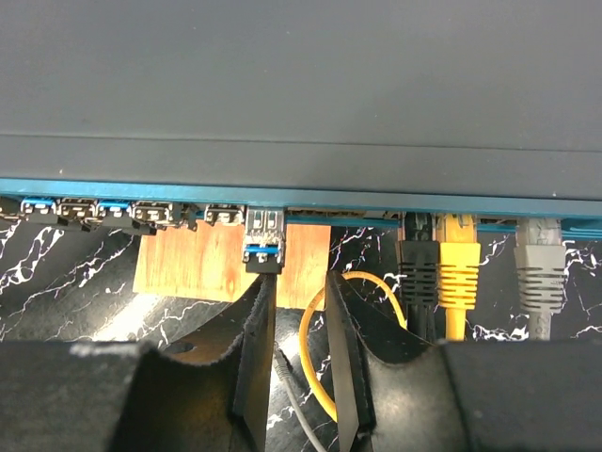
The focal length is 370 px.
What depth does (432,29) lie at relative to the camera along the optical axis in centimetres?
12.7

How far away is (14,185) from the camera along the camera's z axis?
4.98 inches

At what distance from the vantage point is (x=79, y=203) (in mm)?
131

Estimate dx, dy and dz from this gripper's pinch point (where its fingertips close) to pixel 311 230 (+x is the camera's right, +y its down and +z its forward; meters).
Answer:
(0.010, -0.019, 0.282)

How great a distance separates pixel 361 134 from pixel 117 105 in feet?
0.284

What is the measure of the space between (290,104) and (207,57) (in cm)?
3.5

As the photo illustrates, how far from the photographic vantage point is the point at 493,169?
117mm

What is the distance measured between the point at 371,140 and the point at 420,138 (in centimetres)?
1.6

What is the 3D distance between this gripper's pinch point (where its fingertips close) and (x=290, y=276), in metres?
0.276

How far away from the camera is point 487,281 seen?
427 millimetres

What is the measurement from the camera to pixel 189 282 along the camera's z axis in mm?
425

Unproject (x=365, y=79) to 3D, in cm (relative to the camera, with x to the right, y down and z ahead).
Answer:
(2.1, -5.1, 12.5)

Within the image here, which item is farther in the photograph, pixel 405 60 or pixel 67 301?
pixel 67 301

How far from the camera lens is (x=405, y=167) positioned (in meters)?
0.119

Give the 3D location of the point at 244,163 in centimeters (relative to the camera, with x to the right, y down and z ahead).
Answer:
(-2.0, -2.2, 12.2)

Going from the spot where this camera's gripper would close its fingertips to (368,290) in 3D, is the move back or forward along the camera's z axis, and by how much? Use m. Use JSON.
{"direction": "forward", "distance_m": 0.280}

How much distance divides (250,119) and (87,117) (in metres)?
0.059

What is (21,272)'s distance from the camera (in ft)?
1.459

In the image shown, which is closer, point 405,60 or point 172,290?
point 405,60

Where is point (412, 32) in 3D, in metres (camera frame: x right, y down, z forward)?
(0.038, -0.069, 0.127)

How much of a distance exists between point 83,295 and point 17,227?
4.93 inches

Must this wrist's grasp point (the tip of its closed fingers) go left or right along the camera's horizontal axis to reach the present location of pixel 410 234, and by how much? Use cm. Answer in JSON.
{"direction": "right", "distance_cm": 3.8}

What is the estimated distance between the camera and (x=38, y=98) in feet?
0.433

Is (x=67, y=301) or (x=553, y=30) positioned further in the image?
(x=67, y=301)

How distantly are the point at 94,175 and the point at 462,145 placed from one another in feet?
0.405
